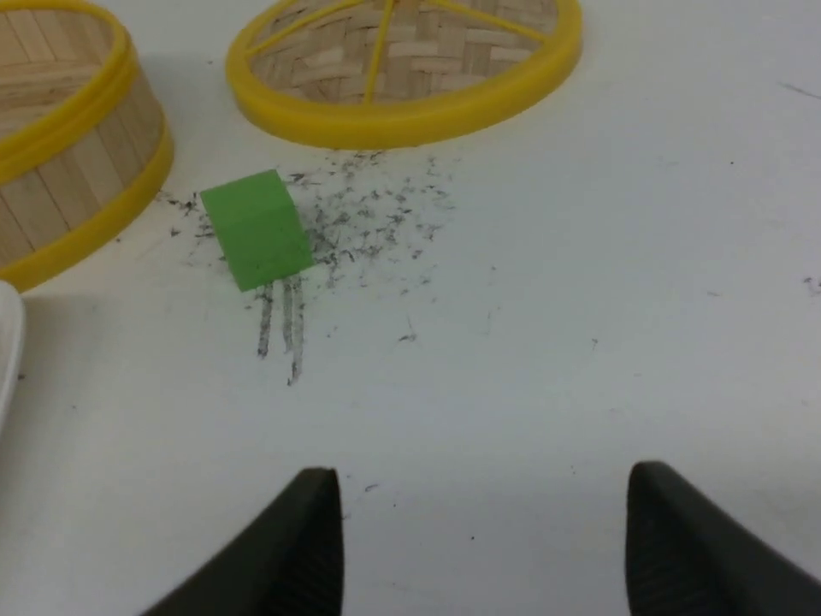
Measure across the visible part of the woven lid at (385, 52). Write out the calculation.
True size ≈ 17.7 cm
Endpoints: (248, 52), (534, 52)
Size in pixels = 534 − 248 = 286 px
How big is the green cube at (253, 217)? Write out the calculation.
True size ≈ 4.6 cm
Endpoints: (239, 180), (277, 279)
Size in pixels = √((277 − 239)² + (279 − 180)²) = 106 px
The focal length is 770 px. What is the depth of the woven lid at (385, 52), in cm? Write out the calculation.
Distance from the camera = focal length × true size ÷ size in pixels = 770 × 17.7 ÷ 286 = 47.7 cm
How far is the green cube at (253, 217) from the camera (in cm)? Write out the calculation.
Distance from the camera = focal length × true size ÷ size in pixels = 770 × 4.6 ÷ 106 = 33.4 cm
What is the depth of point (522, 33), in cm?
44.7
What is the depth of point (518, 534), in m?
0.24
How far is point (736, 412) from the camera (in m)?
0.26
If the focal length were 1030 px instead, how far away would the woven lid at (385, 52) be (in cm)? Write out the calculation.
Distance from the camera = focal length × true size ÷ size in pixels = 1030 × 17.7 ÷ 286 = 63.7 cm
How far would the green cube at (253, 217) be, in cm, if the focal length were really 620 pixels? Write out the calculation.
Distance from the camera = focal length × true size ÷ size in pixels = 620 × 4.6 ÷ 106 = 26.9 cm
